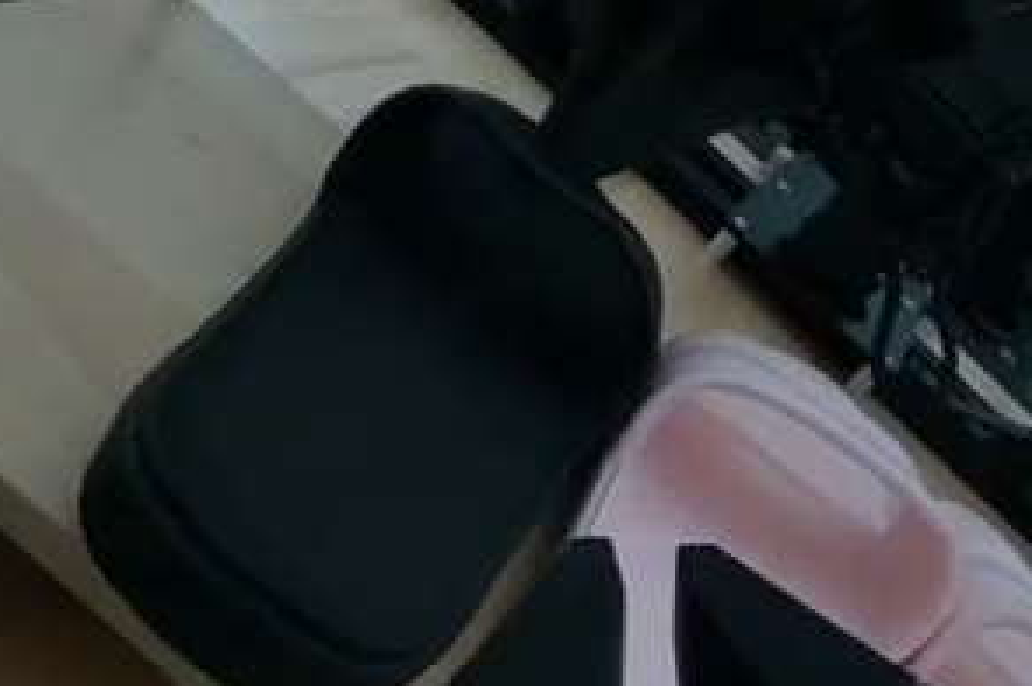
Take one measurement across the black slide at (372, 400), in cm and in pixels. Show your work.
Physical span: about 8.2 cm
Endpoints: (243, 291), (528, 533)
Apparent span = sqrt((528 - 243)^2 + (533 - 291)^2) = 374 px
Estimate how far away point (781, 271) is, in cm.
63.1
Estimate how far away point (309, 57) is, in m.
0.518
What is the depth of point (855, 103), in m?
0.589
